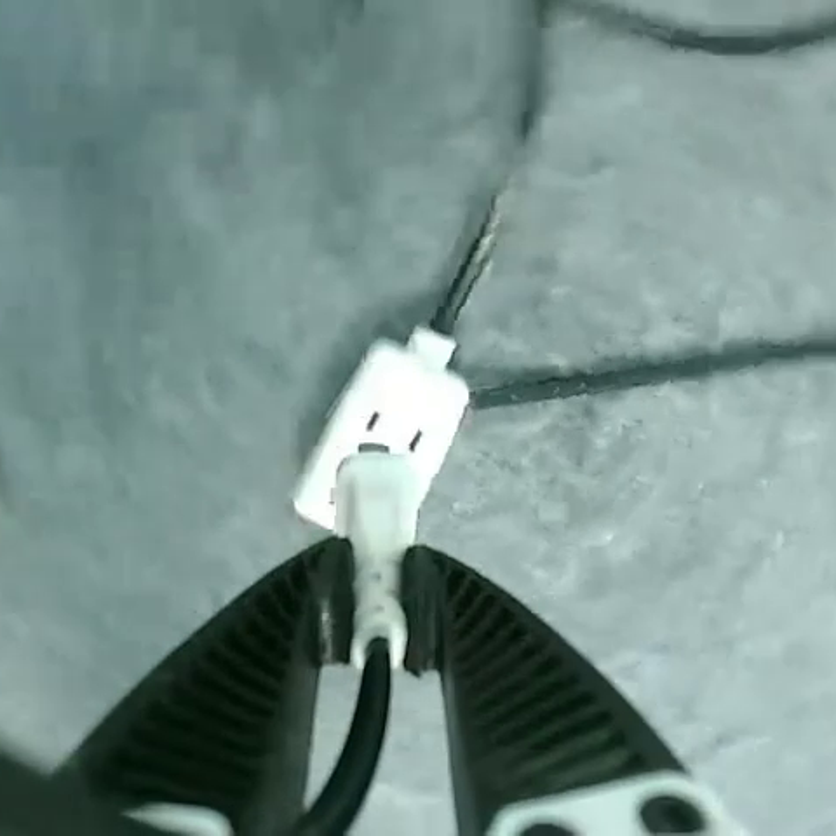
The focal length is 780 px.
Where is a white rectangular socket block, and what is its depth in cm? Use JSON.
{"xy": [403, 401], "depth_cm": 19.7}
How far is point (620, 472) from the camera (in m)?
0.221
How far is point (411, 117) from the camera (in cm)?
19.9
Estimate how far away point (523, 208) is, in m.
0.205
